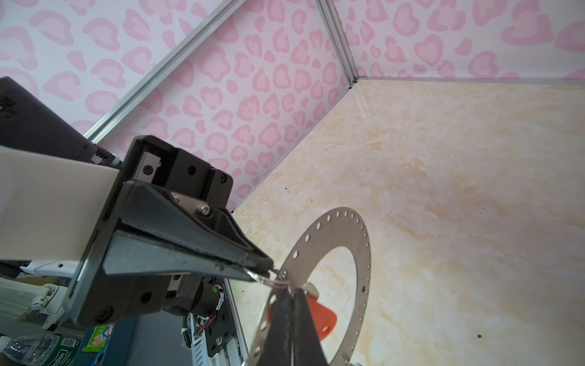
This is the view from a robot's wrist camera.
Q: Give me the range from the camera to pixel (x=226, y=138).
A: Looks like 0.688 m.
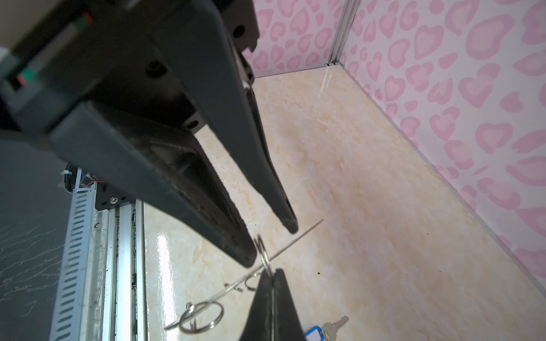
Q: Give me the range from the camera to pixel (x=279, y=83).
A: Looks like 0.655 m.
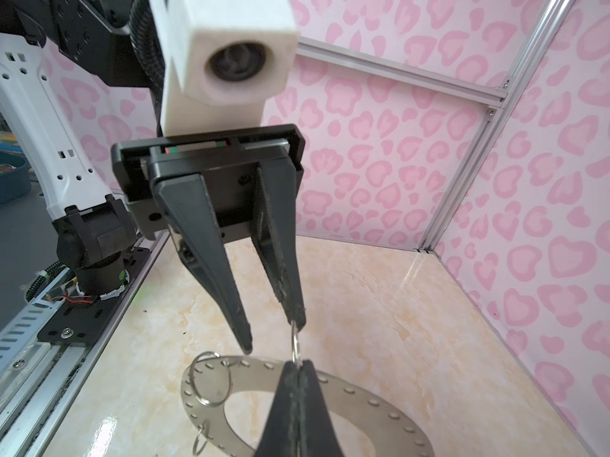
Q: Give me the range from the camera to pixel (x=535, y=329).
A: Looks like 0.510 m.
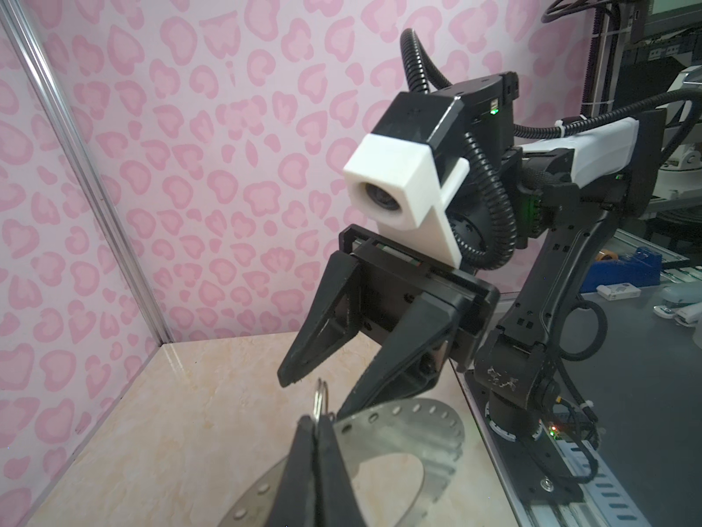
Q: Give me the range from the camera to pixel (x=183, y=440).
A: Looks like 0.496 m.
